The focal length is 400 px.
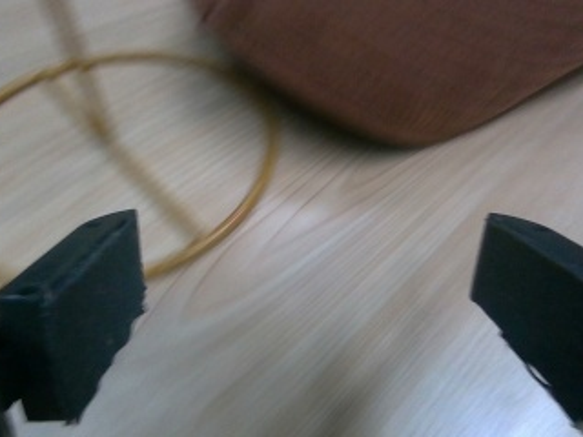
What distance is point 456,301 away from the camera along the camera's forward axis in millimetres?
151

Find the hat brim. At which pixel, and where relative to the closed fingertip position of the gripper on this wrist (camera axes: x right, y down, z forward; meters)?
[432,62], offset (0.061, -0.079, 0.070)

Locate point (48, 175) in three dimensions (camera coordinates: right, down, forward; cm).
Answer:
(-11.5, -2.0, 18.1)

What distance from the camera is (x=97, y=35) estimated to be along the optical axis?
0.846 ft

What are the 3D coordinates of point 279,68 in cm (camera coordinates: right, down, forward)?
(-0.6, -6.7, 17.7)

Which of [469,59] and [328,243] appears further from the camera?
[469,59]

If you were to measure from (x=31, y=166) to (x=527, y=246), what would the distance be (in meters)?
0.203

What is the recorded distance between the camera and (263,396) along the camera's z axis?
0.414 ft

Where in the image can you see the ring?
(104,164)

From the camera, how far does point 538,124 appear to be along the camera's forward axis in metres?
0.216

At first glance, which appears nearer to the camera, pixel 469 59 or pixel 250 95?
pixel 469 59

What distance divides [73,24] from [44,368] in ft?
0.923

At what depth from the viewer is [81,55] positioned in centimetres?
24.3

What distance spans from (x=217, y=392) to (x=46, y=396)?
0.071 meters

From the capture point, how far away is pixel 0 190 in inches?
6.84

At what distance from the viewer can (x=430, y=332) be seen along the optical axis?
0.142 metres

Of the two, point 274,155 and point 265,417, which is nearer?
point 265,417

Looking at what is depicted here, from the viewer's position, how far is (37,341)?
6.0 cm

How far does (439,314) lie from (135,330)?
0.110 m
